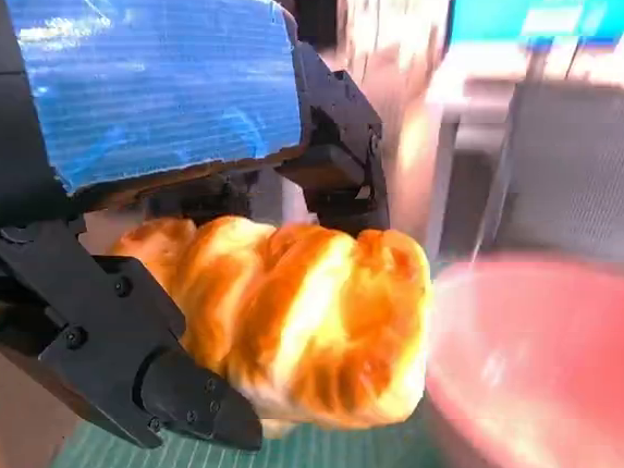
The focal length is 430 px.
Pixel (562, 451) has a depth from the camera of 27.9 centimeters.
The actual distance between pixel (473, 272) and pixel (550, 237) is close to 90.5 centimeters.
Between pixel (467, 294) and pixel (550, 245), the more distant from the lens is pixel (550, 245).
As the crow flies, pixel (604, 408) to pixel (467, 294) is 11.4 centimeters.
The distance from pixel (501, 296) to pixel (550, 245) is 89.5 centimeters.
Pixel (604, 408) lies at roughly 29.1 centimeters from the camera.
